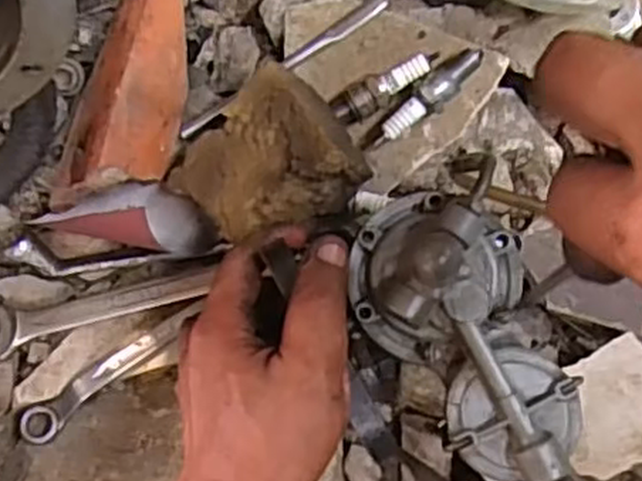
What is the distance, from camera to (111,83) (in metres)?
0.453

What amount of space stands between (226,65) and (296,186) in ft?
0.386

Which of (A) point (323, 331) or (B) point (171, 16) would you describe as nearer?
(A) point (323, 331)

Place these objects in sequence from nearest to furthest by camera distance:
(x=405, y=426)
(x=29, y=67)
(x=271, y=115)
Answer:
(x=29, y=67) → (x=271, y=115) → (x=405, y=426)

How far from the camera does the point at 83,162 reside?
45.2cm

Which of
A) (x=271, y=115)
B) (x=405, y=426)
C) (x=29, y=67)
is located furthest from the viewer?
(x=405, y=426)

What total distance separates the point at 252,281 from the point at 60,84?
7.87 inches

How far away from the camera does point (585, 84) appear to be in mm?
204

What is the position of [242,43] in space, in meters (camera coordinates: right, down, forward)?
(-0.048, -0.120, 0.503)

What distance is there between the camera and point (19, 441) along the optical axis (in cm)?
48.0

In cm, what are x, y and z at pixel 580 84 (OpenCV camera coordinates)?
(6.3, -3.8, 20.6)

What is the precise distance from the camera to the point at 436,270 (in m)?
0.329

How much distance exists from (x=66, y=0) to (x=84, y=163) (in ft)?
0.534

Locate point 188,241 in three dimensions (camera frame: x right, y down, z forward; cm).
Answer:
(-7.5, 0.1, 46.9)

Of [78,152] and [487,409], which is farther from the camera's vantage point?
[78,152]

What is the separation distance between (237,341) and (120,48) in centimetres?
19.3

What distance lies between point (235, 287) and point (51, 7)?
0.483 ft

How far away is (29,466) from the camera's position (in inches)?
18.71

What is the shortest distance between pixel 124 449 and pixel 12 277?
4.90 inches

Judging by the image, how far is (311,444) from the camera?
1.123 ft

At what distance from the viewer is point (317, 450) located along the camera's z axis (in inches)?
13.56

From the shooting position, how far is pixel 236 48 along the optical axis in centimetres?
50.2

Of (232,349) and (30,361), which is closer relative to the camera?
(232,349)
